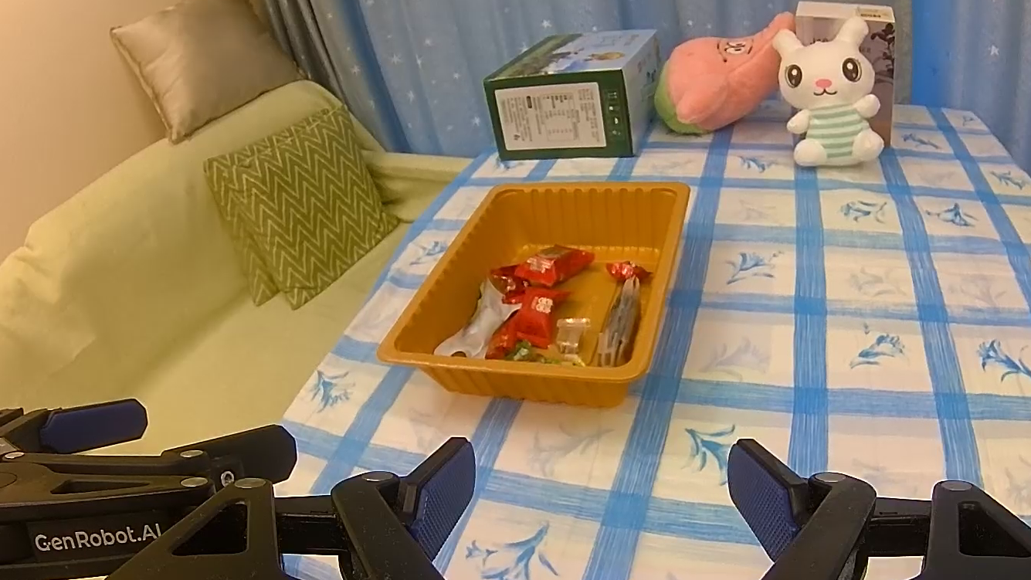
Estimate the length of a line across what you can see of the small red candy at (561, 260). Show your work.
Real size ≈ 6.5 cm
Opposite edges: (525, 280), (581, 249)
Size in pixels = sqrt((581 - 525)^2 + (280 - 249)^2) = 64 px
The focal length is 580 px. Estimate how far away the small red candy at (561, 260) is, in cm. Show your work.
Distance from the camera = focal length * real size / size in pixels = 580 * 6.5 / 64 = 58.9 cm
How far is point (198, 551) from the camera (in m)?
0.07
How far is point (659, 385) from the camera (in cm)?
45.8
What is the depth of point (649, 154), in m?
0.78
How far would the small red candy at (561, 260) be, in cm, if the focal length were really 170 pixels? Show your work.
Distance from the camera = focal length * real size / size in pixels = 170 * 6.5 / 64 = 17.3 cm
